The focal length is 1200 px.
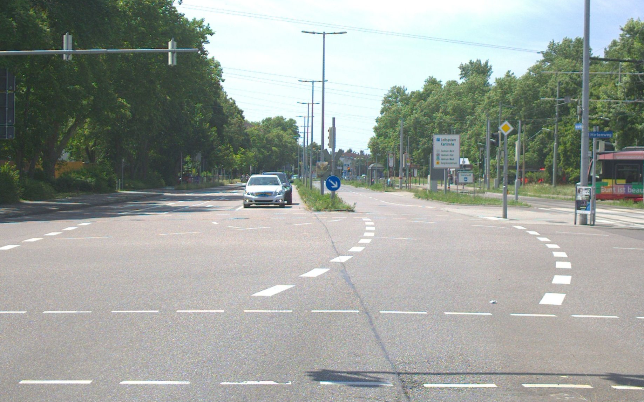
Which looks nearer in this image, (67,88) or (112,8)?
(112,8)

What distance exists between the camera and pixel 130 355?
978 centimetres

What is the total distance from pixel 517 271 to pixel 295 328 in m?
8.29

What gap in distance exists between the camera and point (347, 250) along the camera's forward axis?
23.3 meters

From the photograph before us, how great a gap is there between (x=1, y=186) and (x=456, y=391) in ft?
150

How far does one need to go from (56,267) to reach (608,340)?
1016cm

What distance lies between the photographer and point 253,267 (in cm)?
1880

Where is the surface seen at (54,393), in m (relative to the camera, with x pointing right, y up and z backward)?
(-1.83, -1.31, -8.20)

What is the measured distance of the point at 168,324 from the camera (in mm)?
11773

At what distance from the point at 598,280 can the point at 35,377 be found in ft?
36.3

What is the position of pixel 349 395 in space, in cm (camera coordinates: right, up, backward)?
(19, -131, -816)

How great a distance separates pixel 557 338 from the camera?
441 inches

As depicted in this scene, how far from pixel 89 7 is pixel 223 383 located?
42403 mm

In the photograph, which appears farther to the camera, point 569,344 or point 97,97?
point 97,97

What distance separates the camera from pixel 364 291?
15131 mm

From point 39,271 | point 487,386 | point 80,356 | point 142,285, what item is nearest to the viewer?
point 487,386

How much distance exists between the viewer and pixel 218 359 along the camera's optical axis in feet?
31.8

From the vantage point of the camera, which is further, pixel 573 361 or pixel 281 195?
pixel 281 195

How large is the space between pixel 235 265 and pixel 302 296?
4.66 m

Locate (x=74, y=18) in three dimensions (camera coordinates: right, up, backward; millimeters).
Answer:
(-9917, 7280, -48068)

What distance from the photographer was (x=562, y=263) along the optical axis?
2072 centimetres

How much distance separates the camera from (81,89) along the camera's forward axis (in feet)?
210

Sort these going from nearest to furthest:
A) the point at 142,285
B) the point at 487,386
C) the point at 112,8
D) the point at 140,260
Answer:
the point at 487,386 → the point at 142,285 → the point at 140,260 → the point at 112,8
